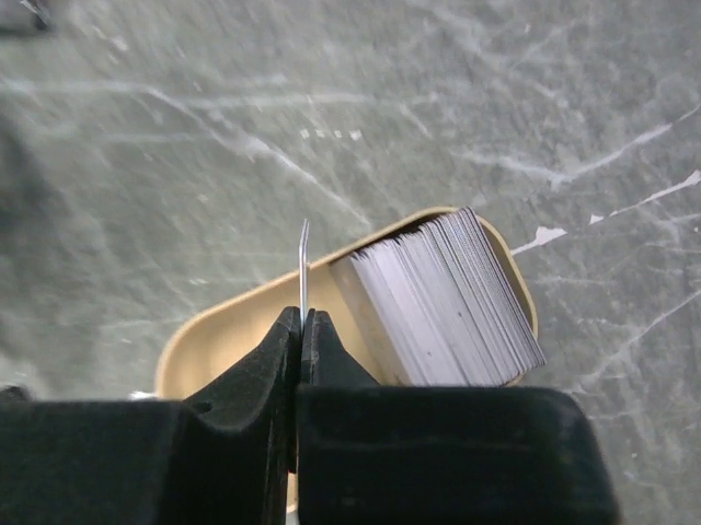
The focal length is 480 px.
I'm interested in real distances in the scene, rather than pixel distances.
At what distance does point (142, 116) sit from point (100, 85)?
0.029 meters

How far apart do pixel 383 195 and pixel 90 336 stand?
183 millimetres

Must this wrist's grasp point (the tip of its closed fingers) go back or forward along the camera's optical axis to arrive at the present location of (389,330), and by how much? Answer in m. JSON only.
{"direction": "forward", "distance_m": 0.072}

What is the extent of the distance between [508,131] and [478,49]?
0.187ft

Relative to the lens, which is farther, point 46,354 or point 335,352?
point 46,354

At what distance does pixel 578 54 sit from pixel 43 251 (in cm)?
35.4

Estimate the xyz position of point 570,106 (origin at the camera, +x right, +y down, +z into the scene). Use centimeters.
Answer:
(14.4, -10.3, 31.9)

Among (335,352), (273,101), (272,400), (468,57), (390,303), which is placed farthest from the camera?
(468,57)

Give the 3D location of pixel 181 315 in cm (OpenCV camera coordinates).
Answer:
(-9.4, 2.9, 25.8)

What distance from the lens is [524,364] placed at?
235 millimetres

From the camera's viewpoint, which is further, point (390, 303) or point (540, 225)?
point (540, 225)

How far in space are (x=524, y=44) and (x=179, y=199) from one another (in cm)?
24.3

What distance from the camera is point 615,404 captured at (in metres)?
0.307

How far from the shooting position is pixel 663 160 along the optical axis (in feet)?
1.083

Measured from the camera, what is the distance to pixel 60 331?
9.65 inches

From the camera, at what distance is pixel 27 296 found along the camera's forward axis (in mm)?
243

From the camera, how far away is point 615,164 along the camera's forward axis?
322 mm

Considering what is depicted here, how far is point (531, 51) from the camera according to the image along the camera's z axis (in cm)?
31.7

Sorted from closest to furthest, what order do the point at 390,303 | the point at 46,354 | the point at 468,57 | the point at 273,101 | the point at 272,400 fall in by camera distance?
the point at 272,400, the point at 390,303, the point at 46,354, the point at 273,101, the point at 468,57

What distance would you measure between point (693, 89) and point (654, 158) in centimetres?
6.2

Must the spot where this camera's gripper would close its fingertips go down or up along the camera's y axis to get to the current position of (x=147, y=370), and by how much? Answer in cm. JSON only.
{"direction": "down", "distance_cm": 4.1}

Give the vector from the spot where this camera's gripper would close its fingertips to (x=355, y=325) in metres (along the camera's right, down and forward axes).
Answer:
(0.016, 0.017, 0.118)

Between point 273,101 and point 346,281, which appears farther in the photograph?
point 273,101

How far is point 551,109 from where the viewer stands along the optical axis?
316mm

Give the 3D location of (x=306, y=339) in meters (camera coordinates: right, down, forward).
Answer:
(-0.011, 0.018, 0.113)

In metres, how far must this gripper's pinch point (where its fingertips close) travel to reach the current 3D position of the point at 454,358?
0.103

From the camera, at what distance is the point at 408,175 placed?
292 mm
